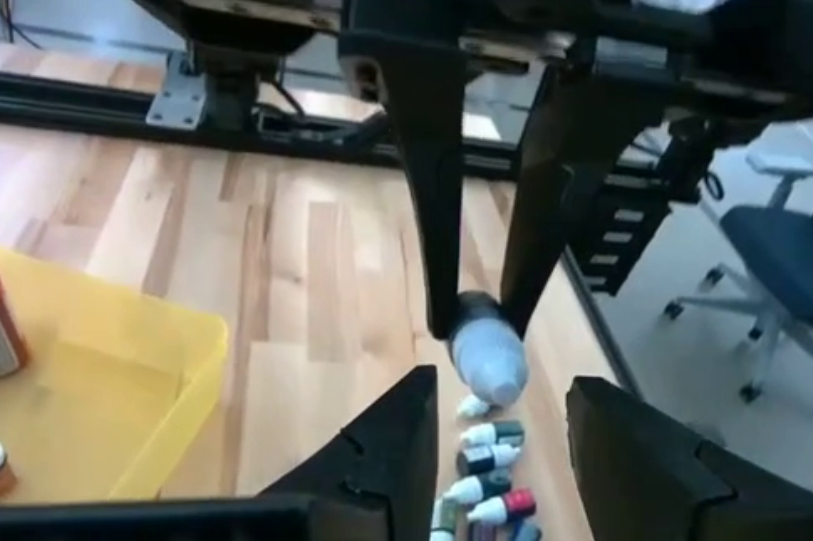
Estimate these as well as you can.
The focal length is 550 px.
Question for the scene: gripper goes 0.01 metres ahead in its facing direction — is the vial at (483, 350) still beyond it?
yep
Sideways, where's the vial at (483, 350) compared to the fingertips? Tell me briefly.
Should be 0.005 metres left.
